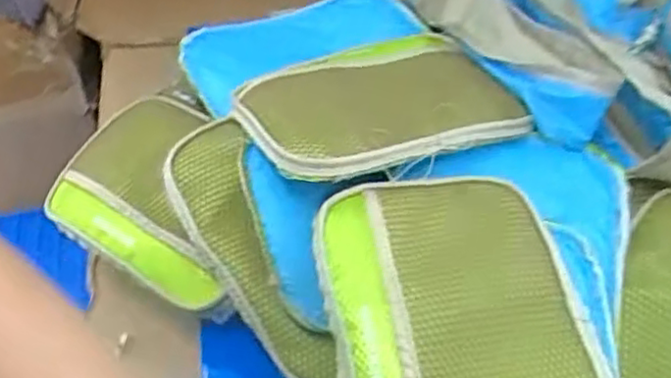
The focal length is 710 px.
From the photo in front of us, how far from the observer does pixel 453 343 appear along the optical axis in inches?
14.89

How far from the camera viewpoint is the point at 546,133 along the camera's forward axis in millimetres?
471

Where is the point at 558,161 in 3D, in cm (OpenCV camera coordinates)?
(14.5, -1.8, 46.4)

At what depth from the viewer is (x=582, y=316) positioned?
396 mm

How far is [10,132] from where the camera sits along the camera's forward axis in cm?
99.4

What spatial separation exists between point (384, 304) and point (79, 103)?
0.718 metres

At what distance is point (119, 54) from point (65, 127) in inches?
9.69

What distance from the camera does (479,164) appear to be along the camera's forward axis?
1.467 feet

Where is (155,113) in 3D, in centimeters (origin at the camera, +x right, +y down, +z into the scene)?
(-14.4, -6.0, 55.7)

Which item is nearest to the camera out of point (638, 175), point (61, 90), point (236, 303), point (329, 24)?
point (236, 303)

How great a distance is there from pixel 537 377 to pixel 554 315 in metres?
0.037

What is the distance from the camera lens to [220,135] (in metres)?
0.455

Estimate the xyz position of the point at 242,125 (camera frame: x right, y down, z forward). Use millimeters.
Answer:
(-59, -41, 447)

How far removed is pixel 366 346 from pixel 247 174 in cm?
13.2

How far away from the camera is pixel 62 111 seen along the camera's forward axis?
0.973 meters

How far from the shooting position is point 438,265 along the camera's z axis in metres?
0.396

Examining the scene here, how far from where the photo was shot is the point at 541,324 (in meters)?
0.390

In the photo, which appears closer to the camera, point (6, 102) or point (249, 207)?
point (249, 207)

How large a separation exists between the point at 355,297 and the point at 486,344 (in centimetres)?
7.4

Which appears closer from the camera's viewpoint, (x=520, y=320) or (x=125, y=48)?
(x=520, y=320)

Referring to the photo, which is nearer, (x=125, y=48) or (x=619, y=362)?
(x=619, y=362)

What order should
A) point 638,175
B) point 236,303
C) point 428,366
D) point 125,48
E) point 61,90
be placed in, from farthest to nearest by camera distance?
point 61,90, point 125,48, point 638,175, point 236,303, point 428,366

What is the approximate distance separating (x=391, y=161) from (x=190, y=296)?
152 mm
